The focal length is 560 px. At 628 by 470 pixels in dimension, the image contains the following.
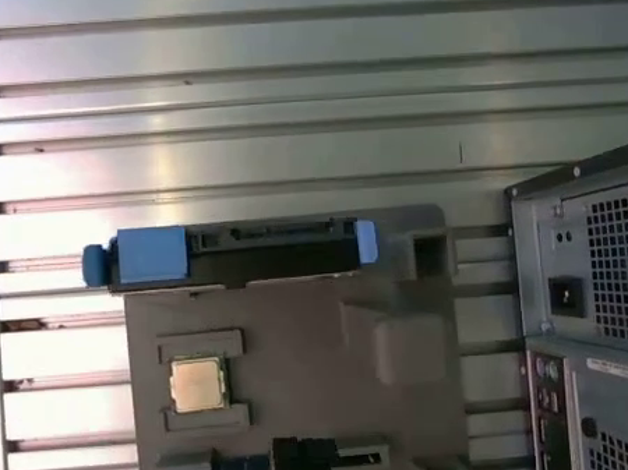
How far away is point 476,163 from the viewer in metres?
0.392

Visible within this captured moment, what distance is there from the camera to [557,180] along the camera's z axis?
0.326 m

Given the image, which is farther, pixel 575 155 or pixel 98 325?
pixel 575 155

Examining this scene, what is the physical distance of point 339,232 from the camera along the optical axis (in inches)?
8.72

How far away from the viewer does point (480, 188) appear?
0.391m

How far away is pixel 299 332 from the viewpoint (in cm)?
36.1

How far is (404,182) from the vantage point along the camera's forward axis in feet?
1.268

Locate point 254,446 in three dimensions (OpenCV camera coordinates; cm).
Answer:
(-3.9, 13.8, 35.3)

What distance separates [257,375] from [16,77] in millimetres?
260

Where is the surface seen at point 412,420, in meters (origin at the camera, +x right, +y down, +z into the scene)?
(0.065, 0.123, 0.368)

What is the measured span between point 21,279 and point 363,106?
0.851ft

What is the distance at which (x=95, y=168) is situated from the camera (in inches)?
14.32

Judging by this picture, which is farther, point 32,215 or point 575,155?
point 575,155

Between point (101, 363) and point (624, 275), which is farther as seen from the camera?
point (101, 363)

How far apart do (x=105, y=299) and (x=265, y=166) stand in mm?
140

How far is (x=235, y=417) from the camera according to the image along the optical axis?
345 millimetres

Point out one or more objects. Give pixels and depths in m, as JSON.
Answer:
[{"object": "processor chip", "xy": [191, 382], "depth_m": 0.339}]

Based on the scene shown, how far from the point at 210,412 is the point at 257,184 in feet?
0.500
